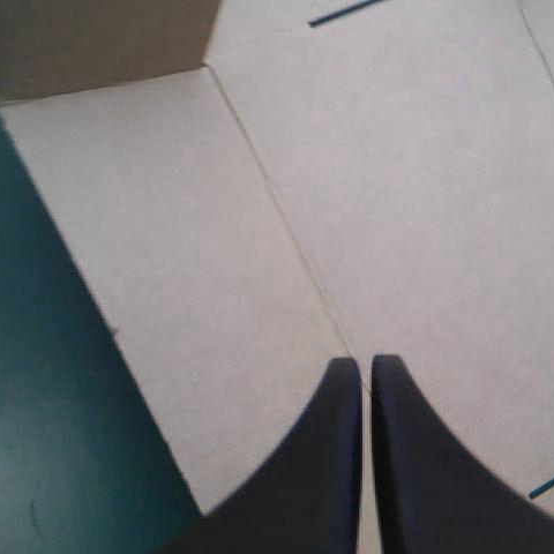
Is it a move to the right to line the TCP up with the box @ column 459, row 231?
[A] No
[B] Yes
B
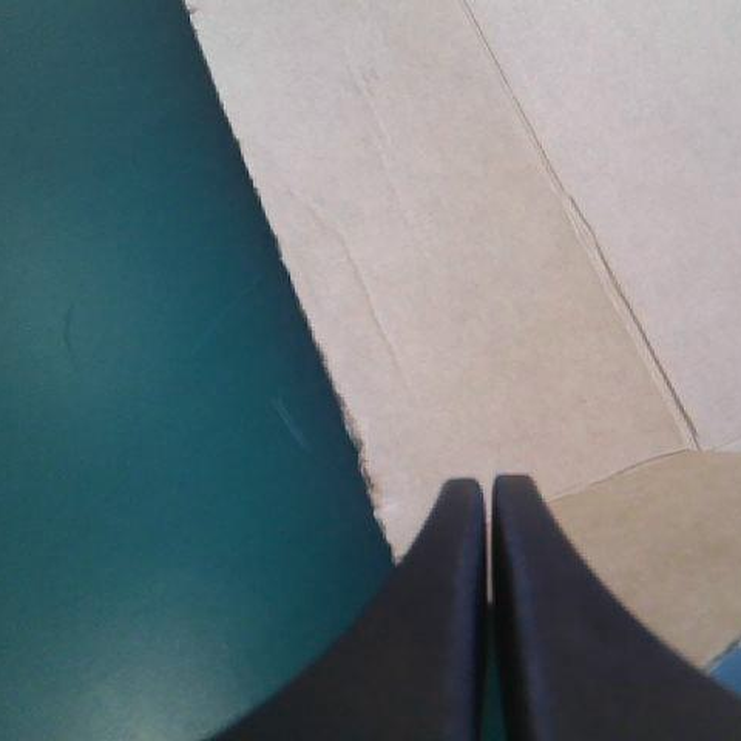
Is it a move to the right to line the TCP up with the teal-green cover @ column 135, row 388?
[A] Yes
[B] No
B
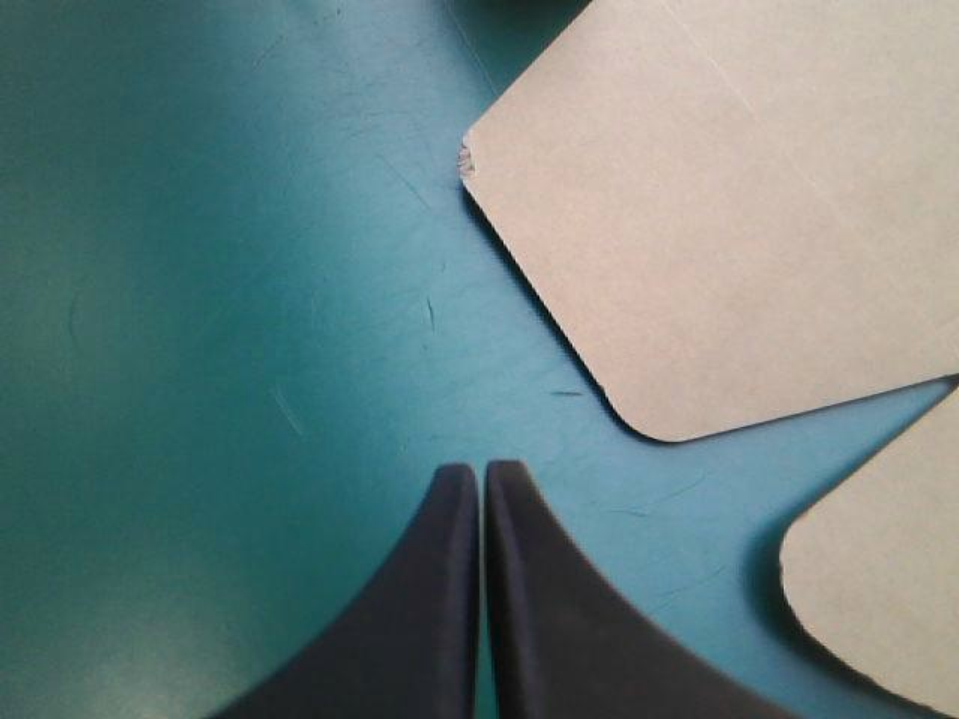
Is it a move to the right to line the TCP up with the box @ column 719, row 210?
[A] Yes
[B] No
A
